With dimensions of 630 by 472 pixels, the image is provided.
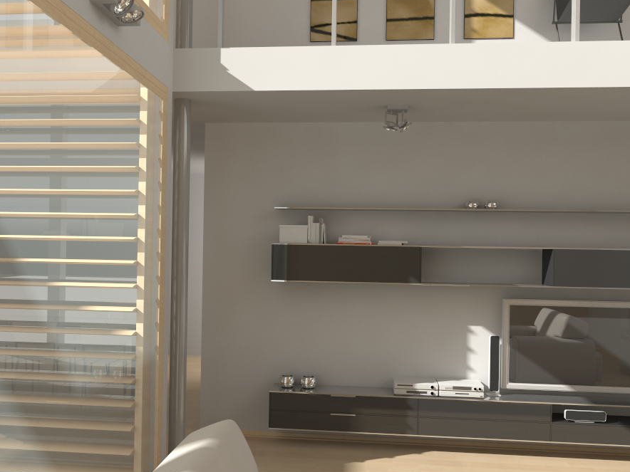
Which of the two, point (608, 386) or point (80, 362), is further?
point (608, 386)

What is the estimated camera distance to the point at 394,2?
537 centimetres

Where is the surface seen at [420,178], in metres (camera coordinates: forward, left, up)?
(5.34, -0.88, 0.48)

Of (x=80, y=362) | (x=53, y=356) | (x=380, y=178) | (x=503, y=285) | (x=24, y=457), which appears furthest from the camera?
(x=380, y=178)

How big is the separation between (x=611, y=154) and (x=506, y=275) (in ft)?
4.24

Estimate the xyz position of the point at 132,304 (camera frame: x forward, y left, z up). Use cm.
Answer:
(368, 107, -40)

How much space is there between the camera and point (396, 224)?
210 inches

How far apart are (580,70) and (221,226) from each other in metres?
3.01

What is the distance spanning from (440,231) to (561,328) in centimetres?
124

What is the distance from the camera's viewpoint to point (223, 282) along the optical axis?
545 centimetres

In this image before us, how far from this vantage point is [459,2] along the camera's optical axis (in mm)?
5342

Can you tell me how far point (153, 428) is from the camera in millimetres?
4079

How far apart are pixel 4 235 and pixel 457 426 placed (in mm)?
3792

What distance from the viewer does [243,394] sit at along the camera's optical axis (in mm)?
5416

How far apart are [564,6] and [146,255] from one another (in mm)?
3795

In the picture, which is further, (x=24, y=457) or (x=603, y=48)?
(x=603, y=48)

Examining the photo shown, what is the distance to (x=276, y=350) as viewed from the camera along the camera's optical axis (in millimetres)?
5401

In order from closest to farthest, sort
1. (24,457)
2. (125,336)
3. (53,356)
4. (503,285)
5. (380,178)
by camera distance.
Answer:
(24,457), (53,356), (125,336), (503,285), (380,178)

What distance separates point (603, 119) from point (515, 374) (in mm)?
2175

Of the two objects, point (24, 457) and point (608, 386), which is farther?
point (608, 386)

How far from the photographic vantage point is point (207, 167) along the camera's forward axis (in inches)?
216

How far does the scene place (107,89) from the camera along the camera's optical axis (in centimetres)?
330

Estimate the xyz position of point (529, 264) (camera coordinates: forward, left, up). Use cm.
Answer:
(525, -176, -24)
